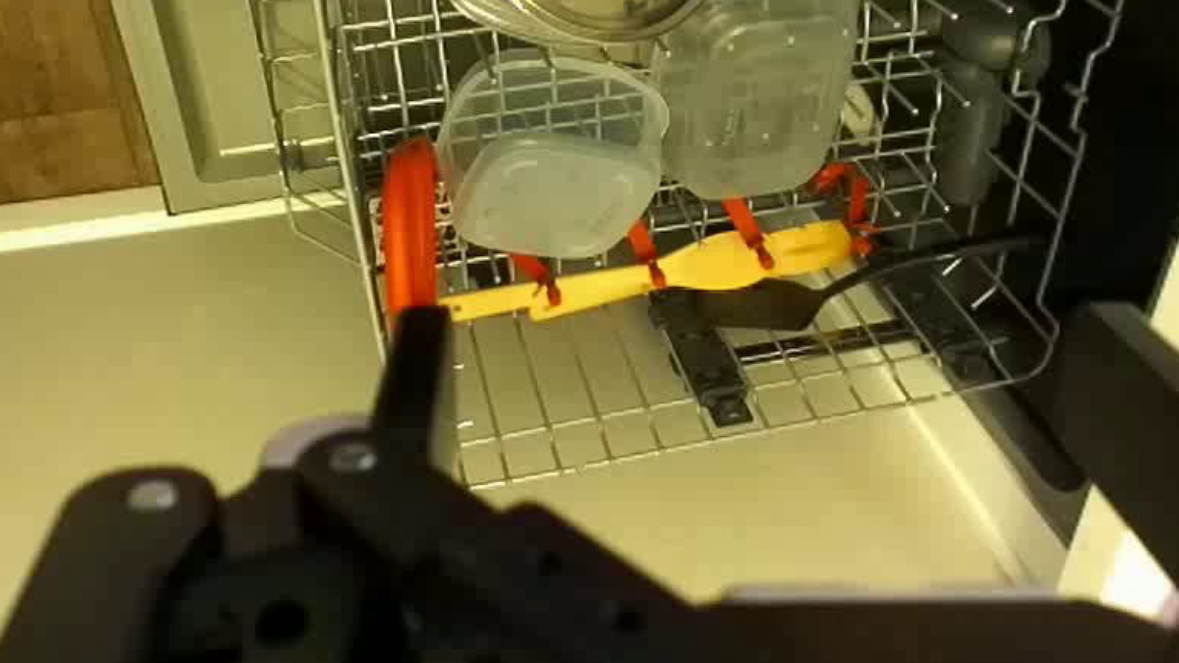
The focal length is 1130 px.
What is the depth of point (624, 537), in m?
0.944
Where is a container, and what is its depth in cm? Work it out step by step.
Position in the image: (553, 126)
Opposite edges: (438, 138), (659, 171)
Span in the image = √((659 − 438)² + (171 − 138)²) = 223 px
Real span ≈ 16.6 cm
Depth = focal length × real span / span in the image = 1130 × 16.6 / 223 = 84.1 cm
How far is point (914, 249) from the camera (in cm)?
98.7
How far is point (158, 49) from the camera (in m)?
1.123
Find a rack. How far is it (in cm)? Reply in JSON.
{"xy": [573, 395], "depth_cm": 95.1}
